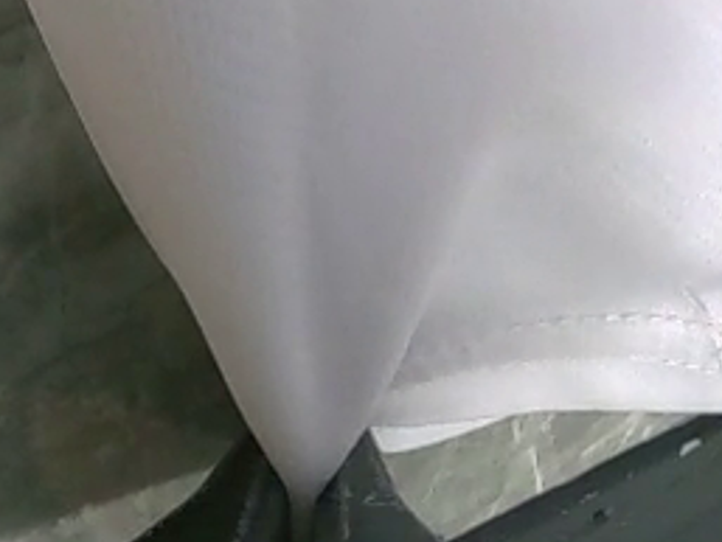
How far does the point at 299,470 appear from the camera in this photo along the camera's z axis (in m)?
0.117

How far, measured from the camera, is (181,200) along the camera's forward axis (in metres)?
0.109

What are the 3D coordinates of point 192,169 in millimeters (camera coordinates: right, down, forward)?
(-16, -10, 107)

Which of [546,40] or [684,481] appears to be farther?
[684,481]

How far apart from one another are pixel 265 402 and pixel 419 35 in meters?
0.045

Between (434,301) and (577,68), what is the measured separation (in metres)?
0.033

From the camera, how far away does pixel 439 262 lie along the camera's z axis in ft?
0.438

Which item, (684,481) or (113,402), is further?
(684,481)

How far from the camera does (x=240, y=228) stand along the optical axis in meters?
0.112

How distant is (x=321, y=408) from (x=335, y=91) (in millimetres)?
40

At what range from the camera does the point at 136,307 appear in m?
0.124

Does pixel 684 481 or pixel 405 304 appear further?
pixel 684 481

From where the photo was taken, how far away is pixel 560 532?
21.8cm

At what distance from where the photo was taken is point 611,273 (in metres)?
0.151

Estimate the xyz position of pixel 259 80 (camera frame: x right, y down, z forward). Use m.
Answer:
(-0.010, -0.018, 0.104)

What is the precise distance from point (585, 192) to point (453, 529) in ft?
0.269

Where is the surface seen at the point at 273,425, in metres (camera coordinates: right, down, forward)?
(-0.010, 0.018, 0.130)

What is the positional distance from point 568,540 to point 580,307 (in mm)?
87

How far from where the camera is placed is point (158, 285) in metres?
0.123

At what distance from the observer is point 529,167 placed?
5.23 inches
